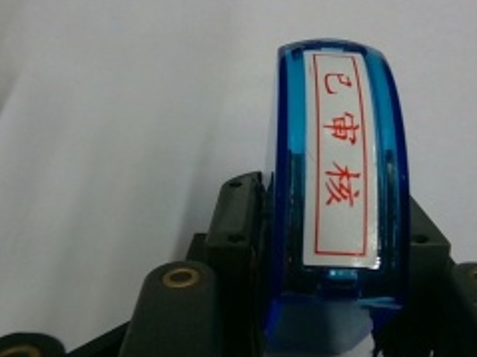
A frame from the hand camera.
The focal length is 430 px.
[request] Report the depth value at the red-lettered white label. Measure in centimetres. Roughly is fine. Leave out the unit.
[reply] 7
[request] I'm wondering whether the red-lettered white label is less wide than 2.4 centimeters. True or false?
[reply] True.
